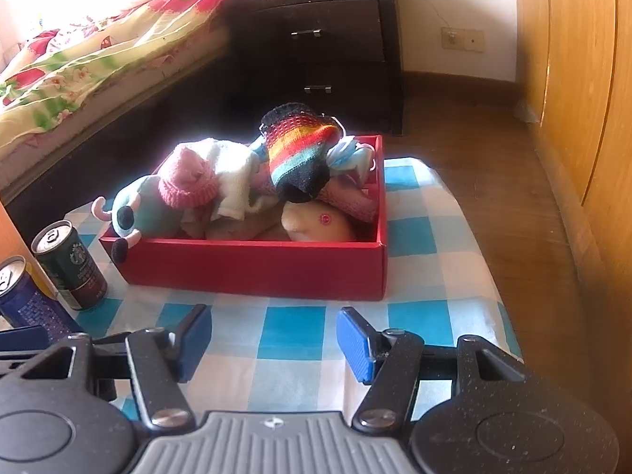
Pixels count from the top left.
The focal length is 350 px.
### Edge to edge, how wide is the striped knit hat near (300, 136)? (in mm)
roughly 56 mm

